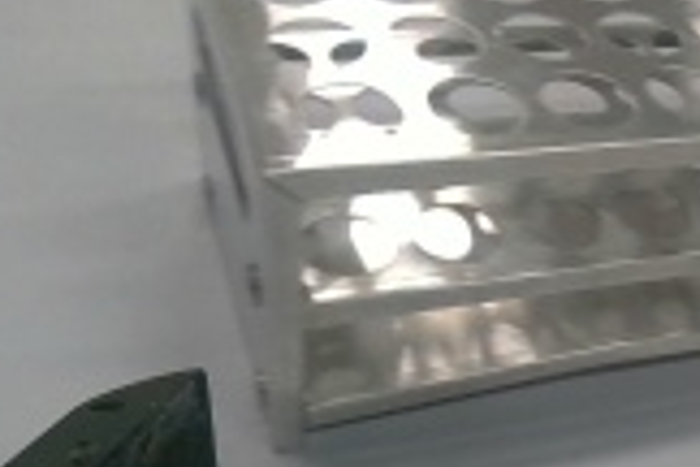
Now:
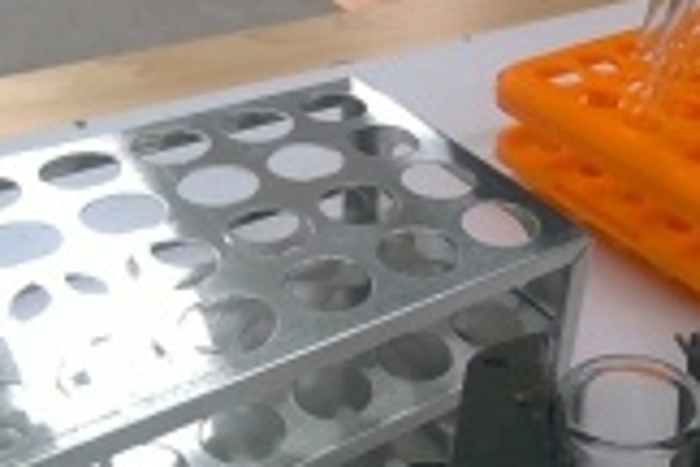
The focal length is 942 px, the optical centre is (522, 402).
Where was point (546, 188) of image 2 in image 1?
out of view
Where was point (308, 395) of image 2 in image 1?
out of view
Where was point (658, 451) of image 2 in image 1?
out of view
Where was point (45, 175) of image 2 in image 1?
out of view
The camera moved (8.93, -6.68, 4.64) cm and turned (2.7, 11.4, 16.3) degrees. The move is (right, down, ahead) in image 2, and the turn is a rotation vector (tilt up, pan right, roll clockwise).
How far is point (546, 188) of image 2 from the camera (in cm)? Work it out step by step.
Same point in image 1: out of view, so can't triangulate
Depth ~ 35.4 cm
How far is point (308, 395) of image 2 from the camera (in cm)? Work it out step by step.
Same point in image 1: out of view, so can't triangulate
Depth ~ 20.9 cm
